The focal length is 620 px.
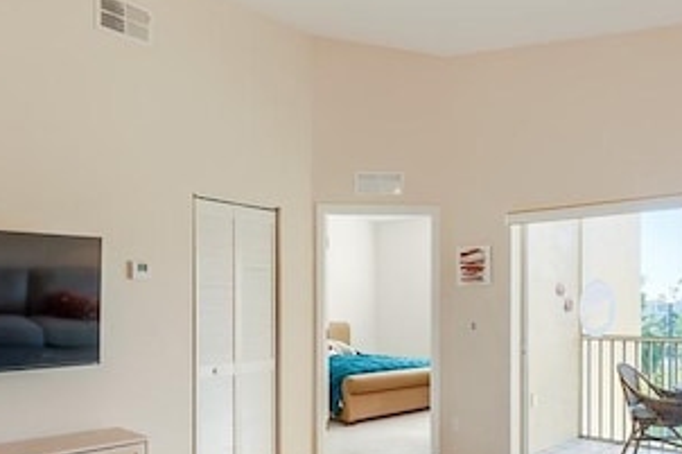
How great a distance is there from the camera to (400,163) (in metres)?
4.96

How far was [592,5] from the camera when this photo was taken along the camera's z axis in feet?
12.7

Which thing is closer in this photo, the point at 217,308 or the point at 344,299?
the point at 217,308

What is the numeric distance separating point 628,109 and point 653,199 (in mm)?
641

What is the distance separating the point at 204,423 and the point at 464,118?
296cm

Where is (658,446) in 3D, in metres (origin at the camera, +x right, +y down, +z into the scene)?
(2.64, 1.81, 4.67)

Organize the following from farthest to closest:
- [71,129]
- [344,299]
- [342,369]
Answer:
[344,299] > [342,369] > [71,129]

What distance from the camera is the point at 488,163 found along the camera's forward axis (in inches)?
186

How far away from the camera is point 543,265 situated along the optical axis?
4.91m

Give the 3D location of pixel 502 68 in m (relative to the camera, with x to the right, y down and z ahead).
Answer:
(1.23, -1.16, 4.71)

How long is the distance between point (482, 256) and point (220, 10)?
2.54 metres

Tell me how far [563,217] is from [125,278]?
9.69 feet

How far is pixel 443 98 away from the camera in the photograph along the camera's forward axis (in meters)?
4.93

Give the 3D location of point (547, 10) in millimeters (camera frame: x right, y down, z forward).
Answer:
(1331, -1350, 4011)

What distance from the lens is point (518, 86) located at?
15.2ft

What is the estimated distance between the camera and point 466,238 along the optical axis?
187 inches

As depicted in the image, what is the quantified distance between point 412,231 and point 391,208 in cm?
439

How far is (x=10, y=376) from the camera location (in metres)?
3.41

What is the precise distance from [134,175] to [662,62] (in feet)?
11.3

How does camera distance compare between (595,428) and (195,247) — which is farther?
(595,428)

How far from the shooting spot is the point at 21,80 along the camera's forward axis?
3.68 m

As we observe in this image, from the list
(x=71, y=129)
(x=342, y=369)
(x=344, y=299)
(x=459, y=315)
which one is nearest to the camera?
(x=71, y=129)

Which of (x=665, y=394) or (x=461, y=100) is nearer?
(x=665, y=394)
